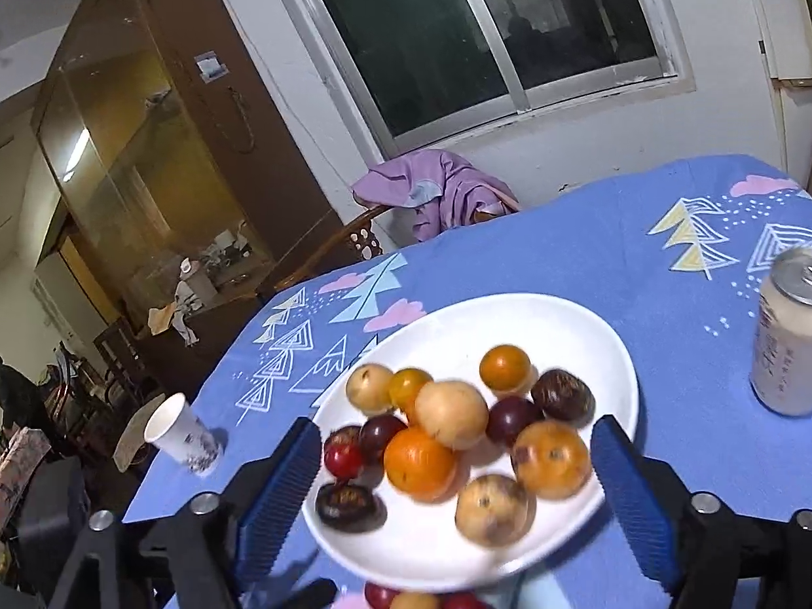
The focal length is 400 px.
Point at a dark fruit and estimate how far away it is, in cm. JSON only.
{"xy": [511, 412], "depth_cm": 24.3}
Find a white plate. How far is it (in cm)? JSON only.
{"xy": [420, 551], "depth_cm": 22.2}
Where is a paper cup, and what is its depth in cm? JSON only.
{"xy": [177, 430], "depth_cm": 34.7}
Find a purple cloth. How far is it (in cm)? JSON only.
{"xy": [442, 185], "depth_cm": 104.8}
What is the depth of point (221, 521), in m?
0.067
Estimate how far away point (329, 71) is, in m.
1.217
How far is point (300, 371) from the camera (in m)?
0.474
